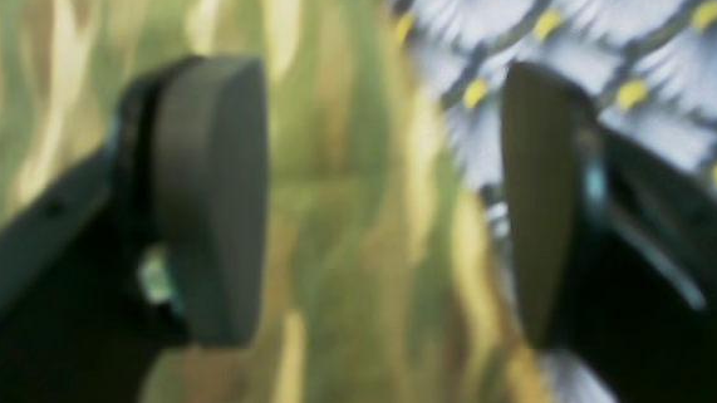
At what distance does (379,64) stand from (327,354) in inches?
3.18

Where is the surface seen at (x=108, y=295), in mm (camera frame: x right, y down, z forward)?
(-30, 11, 85)

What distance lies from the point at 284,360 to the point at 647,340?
11.9 cm

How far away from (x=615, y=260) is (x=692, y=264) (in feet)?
0.034

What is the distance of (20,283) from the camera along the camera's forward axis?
0.232 feet

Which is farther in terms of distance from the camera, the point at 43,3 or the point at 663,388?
the point at 43,3

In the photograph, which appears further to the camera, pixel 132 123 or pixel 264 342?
pixel 264 342

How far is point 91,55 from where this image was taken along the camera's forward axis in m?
0.222

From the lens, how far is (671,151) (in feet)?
0.538

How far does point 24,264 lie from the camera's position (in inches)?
2.91

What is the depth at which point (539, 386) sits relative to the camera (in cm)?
16.3

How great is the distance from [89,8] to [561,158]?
18.8 centimetres

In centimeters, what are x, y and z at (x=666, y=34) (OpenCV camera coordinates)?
(7.8, -4.3, 17.0)

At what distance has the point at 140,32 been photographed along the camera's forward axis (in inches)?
8.47

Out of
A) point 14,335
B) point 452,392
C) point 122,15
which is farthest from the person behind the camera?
point 122,15

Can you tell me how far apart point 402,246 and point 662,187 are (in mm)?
104

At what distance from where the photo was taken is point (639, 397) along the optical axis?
0.269ft

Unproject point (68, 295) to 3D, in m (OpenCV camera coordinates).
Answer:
(-0.032, 0.010, 0.077)

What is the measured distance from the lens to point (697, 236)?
0.242ft

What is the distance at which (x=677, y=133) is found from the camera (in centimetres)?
16.4

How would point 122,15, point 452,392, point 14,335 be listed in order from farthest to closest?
point 122,15
point 452,392
point 14,335

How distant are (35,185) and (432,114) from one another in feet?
0.418
